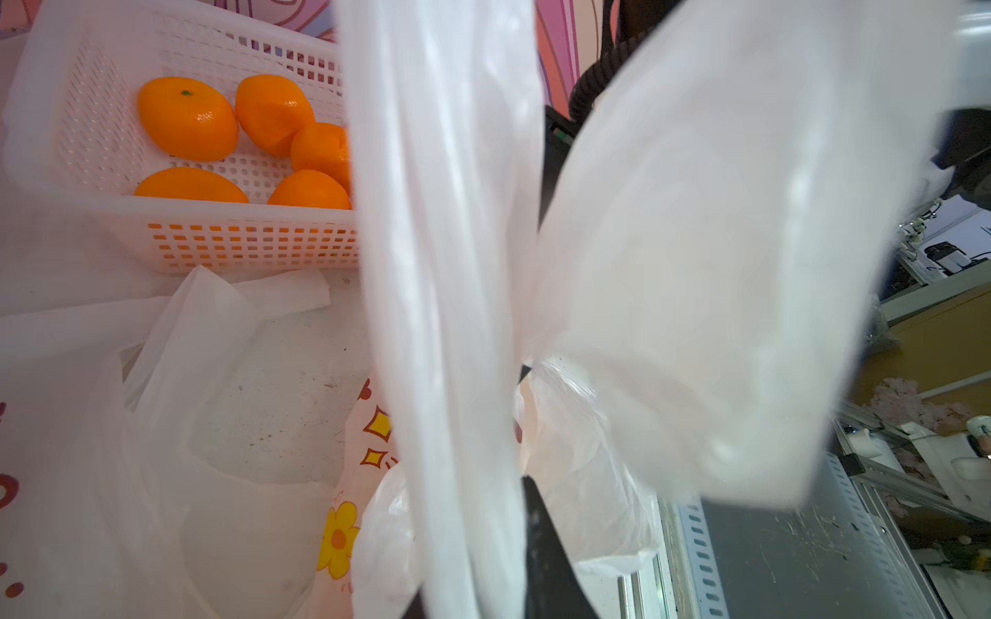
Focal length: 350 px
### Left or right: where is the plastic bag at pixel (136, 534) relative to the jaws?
left

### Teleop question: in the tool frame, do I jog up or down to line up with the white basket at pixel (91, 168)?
up

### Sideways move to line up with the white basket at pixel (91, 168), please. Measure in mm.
left: 282 millimetres

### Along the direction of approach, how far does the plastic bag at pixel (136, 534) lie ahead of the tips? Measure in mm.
58 millimetres

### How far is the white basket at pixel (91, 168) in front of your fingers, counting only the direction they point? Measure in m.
0.192 metres

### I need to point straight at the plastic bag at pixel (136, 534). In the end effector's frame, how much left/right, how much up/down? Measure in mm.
left: 206 millimetres, down: 110 millimetres

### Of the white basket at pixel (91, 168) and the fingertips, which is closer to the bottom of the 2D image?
the fingertips

